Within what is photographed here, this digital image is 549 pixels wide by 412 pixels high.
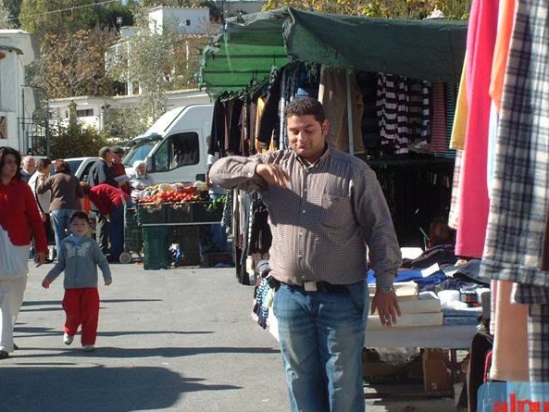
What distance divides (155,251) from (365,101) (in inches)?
394

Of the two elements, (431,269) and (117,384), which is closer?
(431,269)

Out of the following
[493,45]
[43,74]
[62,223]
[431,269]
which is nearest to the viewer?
[493,45]

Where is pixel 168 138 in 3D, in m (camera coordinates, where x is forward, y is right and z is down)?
(23.54, -2.39, -1.53)

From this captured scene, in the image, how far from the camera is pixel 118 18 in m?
73.3

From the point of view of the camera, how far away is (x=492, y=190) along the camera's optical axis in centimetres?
315

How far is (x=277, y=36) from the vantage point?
8.79 metres

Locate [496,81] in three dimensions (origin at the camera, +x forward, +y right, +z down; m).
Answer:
(3.40, 0.73, -0.41)

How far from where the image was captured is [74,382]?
8.89 metres

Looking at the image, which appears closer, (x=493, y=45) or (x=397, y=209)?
(x=493, y=45)

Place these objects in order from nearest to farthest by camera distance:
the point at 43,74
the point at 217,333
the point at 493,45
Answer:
the point at 493,45 < the point at 217,333 < the point at 43,74

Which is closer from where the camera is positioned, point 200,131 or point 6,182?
point 6,182

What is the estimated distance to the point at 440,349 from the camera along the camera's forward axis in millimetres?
6959

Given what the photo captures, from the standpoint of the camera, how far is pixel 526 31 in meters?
3.19

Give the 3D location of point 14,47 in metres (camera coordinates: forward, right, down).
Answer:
(35.02, -8.75, -5.32)

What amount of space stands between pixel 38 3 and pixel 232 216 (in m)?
65.9

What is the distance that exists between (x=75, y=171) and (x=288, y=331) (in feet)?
71.9

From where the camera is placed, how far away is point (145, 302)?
14114 mm

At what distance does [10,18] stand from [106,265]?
69.6 meters

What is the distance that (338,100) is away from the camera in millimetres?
8787

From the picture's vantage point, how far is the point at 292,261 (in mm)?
5328

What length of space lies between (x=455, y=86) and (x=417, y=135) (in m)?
0.75

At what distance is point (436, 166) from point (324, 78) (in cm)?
307
